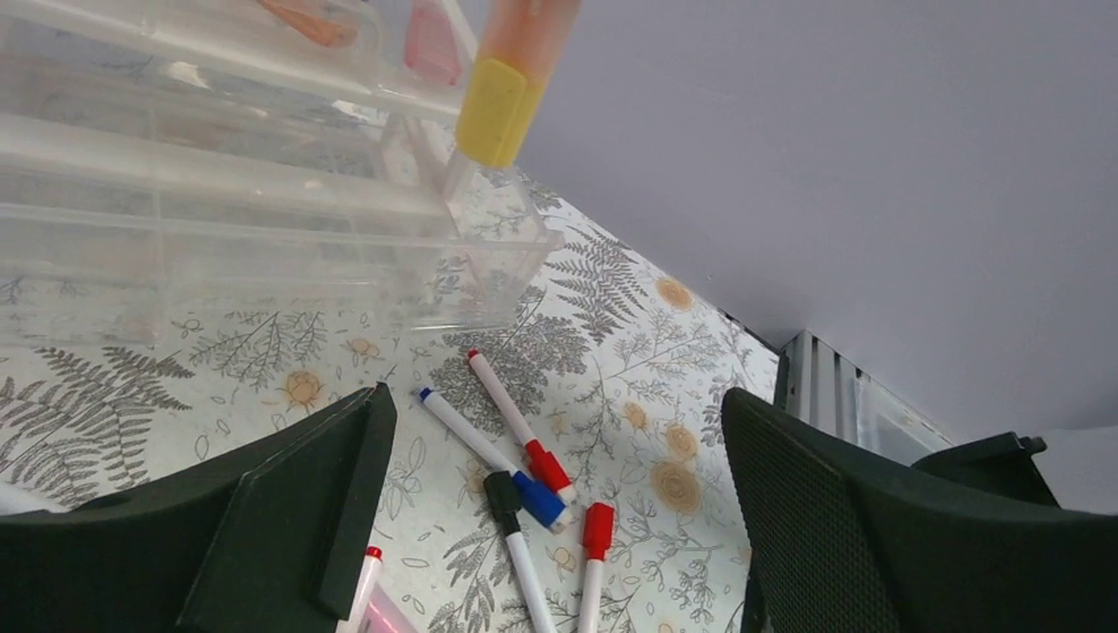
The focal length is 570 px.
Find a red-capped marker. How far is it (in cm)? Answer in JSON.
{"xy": [545, 467], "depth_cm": 32.5}
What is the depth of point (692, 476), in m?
0.393
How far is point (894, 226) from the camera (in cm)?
54.2
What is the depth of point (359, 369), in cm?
32.3
